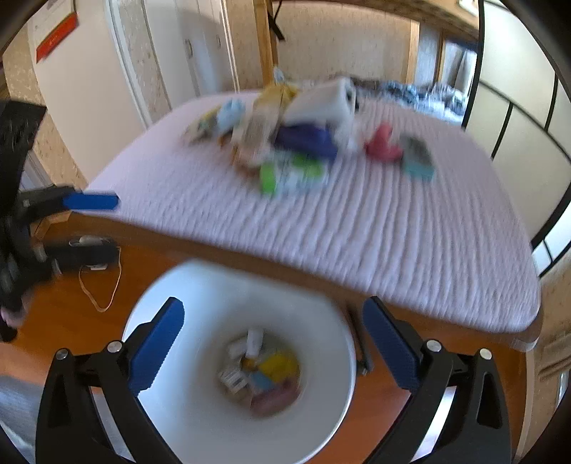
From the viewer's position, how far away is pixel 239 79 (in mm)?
2313

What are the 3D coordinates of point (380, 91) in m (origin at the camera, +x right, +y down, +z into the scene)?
(0.988, -1.428, 1.572)

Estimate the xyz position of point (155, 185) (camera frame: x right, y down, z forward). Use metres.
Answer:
(-0.164, -0.075, 0.260)

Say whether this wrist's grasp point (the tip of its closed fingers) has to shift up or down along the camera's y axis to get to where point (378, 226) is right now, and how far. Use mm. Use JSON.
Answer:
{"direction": "up", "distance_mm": 49}

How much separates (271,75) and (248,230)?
1.329 m

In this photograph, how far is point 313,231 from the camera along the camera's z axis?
7.44 inches

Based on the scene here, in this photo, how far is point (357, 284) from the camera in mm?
157

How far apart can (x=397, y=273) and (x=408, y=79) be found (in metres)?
3.523

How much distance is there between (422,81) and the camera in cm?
198.6

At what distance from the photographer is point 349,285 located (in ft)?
0.522

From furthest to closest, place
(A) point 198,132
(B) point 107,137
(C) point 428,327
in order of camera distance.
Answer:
(B) point 107,137
(A) point 198,132
(C) point 428,327

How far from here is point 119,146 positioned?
75.6cm

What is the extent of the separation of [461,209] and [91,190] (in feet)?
1.876

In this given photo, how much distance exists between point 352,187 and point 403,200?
0.190 feet

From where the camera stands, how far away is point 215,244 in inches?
7.63

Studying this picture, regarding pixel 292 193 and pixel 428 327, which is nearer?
pixel 428 327

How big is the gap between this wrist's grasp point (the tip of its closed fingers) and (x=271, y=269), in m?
0.054

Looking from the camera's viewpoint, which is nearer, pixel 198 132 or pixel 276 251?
pixel 276 251

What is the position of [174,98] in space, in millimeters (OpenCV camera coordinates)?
(-563, -784, 929)

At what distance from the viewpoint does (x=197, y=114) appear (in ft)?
1.336

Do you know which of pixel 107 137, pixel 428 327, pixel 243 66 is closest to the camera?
pixel 428 327

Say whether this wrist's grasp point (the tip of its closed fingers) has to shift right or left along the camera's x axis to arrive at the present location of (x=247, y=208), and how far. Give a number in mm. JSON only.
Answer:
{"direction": "left", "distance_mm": 30}

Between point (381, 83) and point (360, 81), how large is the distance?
0.897 feet

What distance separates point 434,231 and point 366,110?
307mm

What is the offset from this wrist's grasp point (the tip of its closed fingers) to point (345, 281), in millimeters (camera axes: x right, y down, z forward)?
(51, -6, 31)

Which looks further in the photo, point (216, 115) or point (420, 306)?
point (216, 115)

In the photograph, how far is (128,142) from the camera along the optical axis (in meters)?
0.755
